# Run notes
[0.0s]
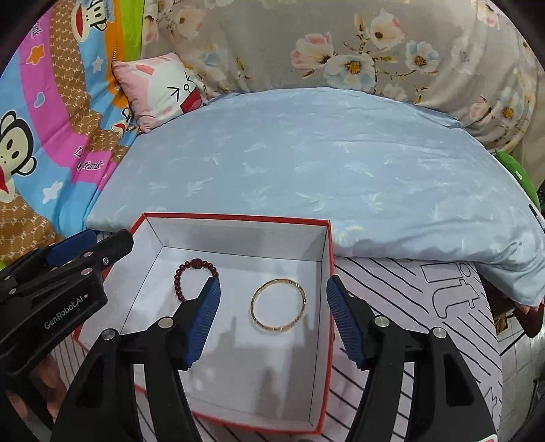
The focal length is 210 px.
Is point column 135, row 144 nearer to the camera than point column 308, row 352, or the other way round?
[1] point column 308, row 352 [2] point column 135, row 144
[1] point column 308, row 352
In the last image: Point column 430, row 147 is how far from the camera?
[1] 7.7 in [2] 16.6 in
[2] 16.6 in
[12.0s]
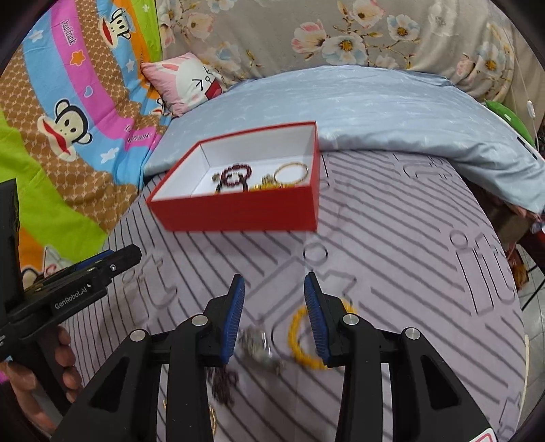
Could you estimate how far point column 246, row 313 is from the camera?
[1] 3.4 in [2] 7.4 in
[2] 7.4 in
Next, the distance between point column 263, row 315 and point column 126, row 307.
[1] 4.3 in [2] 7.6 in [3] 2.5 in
[2] 7.6 in
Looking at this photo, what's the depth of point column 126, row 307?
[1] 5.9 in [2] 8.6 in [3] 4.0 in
[2] 8.6 in
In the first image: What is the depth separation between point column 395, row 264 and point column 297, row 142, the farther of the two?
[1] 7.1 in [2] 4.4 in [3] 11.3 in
[1] 7.1 in
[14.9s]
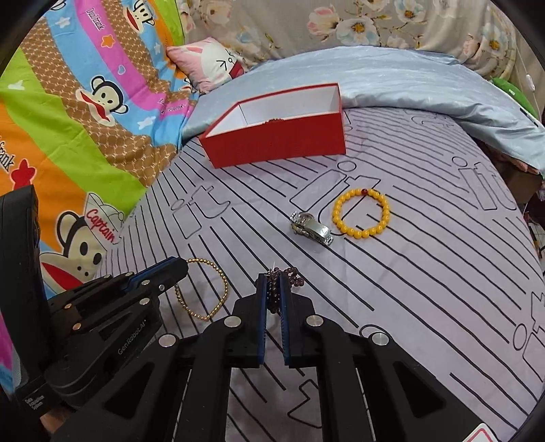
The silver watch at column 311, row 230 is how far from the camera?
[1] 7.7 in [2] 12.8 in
[1] 7.7 in
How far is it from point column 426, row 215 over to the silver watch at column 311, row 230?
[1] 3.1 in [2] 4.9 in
[2] 4.9 in
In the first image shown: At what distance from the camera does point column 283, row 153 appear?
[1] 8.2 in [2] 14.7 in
[2] 14.7 in
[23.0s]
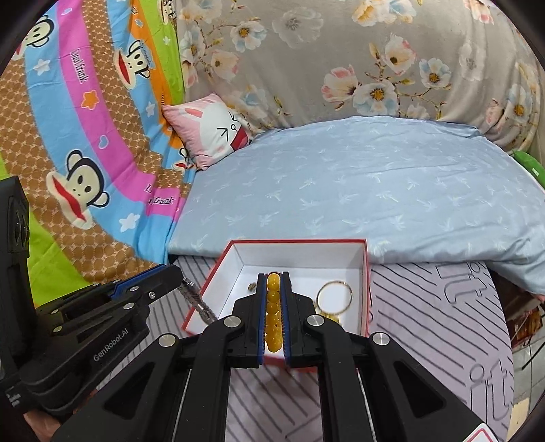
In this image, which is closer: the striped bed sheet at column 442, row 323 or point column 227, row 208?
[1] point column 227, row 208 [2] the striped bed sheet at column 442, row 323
[2] the striped bed sheet at column 442, row 323
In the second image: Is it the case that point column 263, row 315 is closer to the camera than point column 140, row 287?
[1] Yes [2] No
[1] Yes
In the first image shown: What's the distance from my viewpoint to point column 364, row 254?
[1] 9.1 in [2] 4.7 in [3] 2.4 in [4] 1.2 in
[1] 9.1 in
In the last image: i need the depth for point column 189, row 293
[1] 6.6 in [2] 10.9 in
[1] 6.6 in
